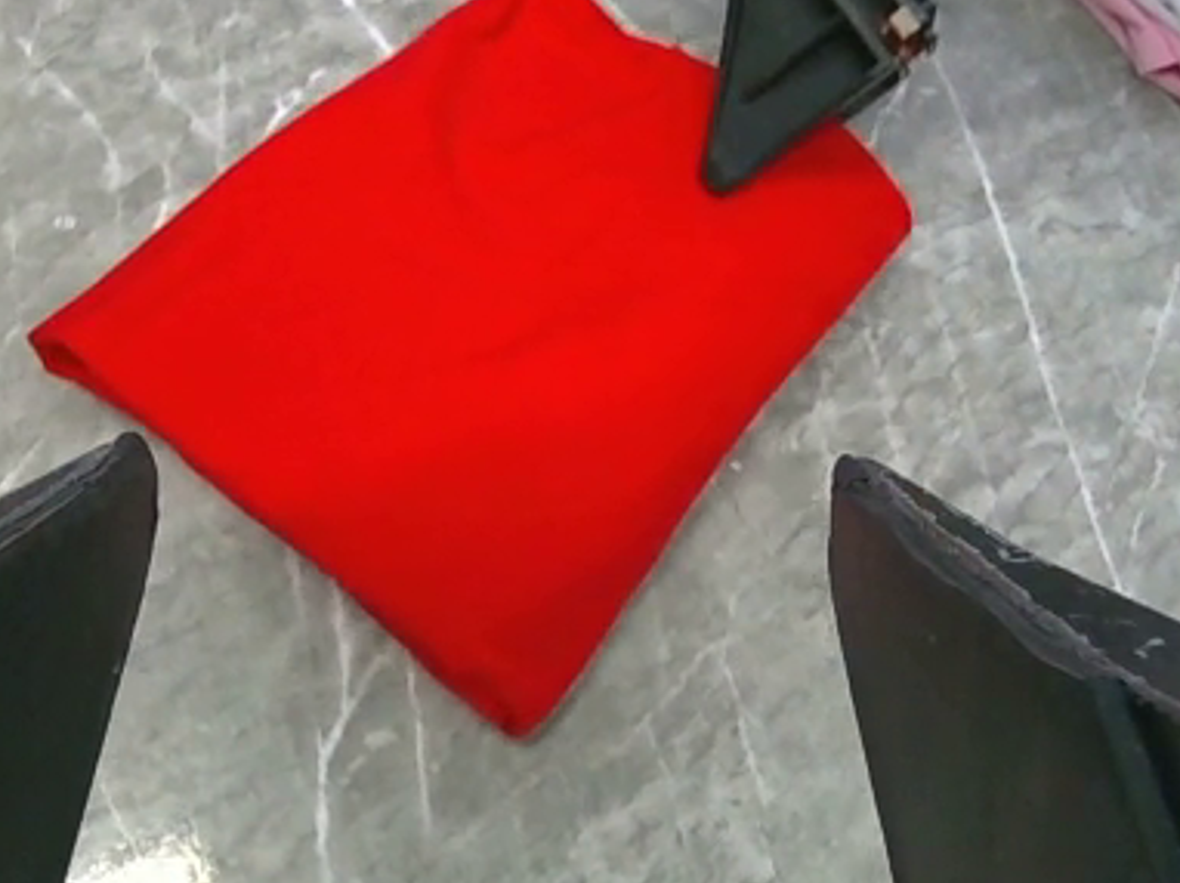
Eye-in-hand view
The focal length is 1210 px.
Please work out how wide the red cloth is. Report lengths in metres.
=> Roughly 0.202 m
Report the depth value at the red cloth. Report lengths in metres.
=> Roughly 0.420 m
